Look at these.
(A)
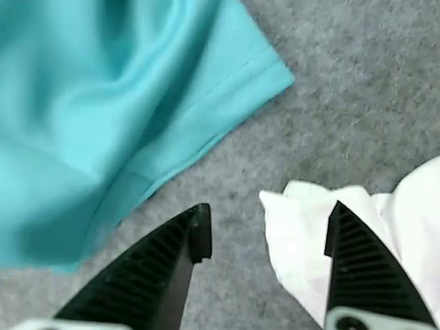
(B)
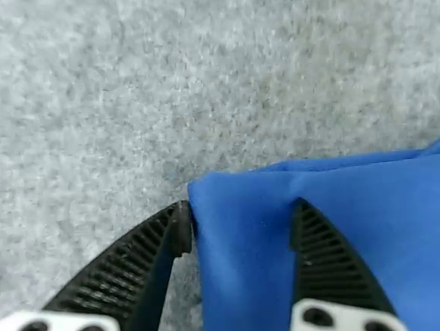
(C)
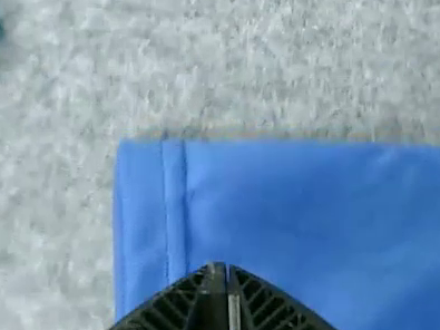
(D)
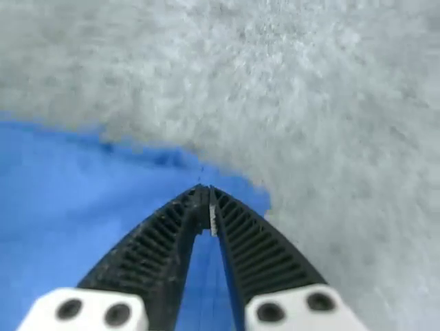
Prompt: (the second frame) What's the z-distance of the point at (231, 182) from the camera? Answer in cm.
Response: Depth: 12.0cm.

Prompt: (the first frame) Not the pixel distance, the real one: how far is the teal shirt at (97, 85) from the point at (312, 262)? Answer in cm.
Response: About 12.9cm apart.

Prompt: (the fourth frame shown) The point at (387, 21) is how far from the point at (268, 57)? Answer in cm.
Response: 6.2cm or so.

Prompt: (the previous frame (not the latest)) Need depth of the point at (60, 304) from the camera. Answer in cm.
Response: Approximately 15.5cm.

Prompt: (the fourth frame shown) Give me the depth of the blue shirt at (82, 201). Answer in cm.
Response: Its depth is about 14.4cm.

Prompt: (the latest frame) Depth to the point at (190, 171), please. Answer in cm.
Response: That's 15.2cm.

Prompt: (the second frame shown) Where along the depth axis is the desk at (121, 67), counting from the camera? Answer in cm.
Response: It's roughly 11.7cm from the lens.

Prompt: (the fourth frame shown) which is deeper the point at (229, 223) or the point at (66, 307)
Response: The point at (229, 223) is further away.

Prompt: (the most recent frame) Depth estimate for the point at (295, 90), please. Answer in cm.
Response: It's 15.4cm away.

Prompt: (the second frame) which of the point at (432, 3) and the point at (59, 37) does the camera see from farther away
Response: The point at (432, 3), I'd say.

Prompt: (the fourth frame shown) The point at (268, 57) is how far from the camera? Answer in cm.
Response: It's 14.9cm away.

